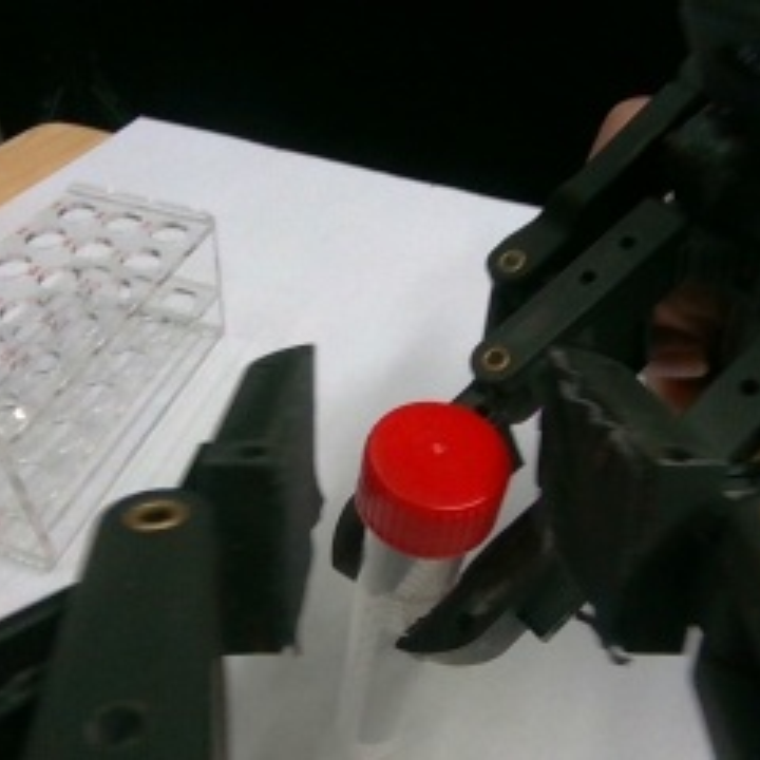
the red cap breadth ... 0.8 inches
